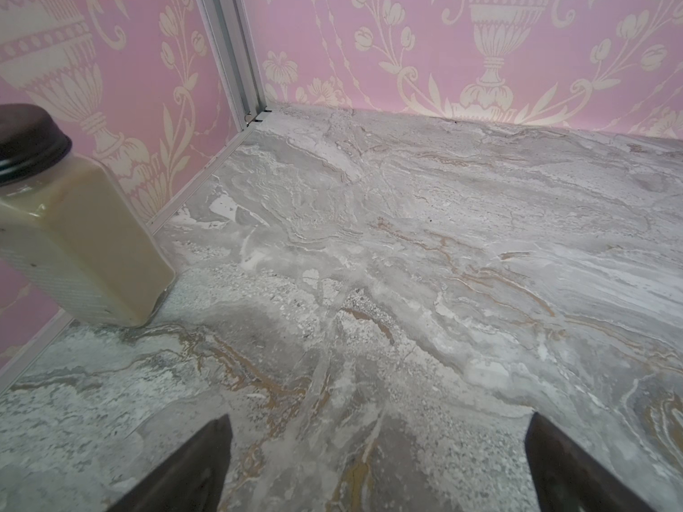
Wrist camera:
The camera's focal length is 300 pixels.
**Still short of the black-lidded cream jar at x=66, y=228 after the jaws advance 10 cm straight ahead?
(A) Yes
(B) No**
B

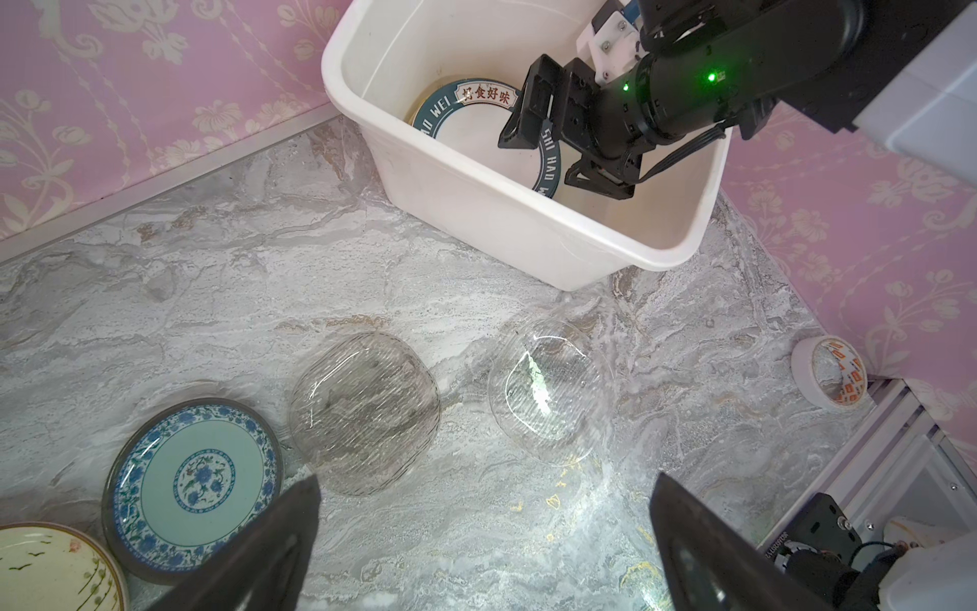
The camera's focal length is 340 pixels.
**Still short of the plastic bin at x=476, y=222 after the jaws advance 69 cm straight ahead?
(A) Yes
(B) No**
B

